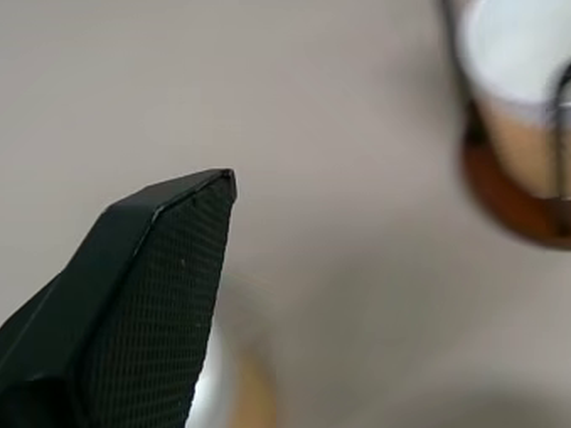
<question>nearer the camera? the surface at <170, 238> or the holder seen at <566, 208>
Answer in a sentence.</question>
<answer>Between the holder seen at <566, 208> and the surface at <170, 238>, the nearer to the camera turns out to be the surface at <170, 238>.</answer>
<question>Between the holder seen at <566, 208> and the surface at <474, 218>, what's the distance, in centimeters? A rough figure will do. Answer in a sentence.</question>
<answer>The Euclidean distance from the holder seen at <566, 208> to the surface at <474, 218> measures 5 centimeters.</answer>
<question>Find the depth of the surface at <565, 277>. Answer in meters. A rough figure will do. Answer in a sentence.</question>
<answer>Seen from the camera, the surface at <565, 277> lies at a depth of 0.28 meters.</answer>
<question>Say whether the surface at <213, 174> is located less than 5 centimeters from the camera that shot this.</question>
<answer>Nope</answer>
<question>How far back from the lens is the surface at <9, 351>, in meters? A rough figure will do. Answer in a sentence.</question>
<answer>In this image, the depth of the surface at <9, 351> is roughly 0.07 meters.</answer>
